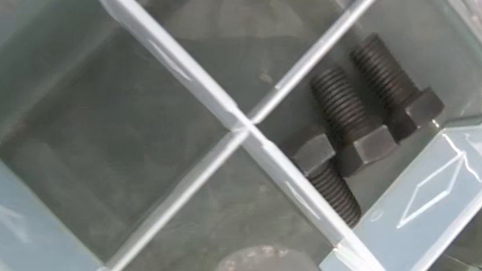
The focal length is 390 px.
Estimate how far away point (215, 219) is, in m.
0.159
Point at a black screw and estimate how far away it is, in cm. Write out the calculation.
Pixel: (414, 106)
Opposite edges: (367, 37), (422, 127)
Apparent size = sqrt((422 - 367)^2 + (127 - 37)^2) = 105 px
True size: about 4.0 cm
Depth = focal length * true size / apparent size = 390 * 4.0 / 105 = 14.9 cm
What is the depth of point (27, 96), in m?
0.139
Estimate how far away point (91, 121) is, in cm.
15.0
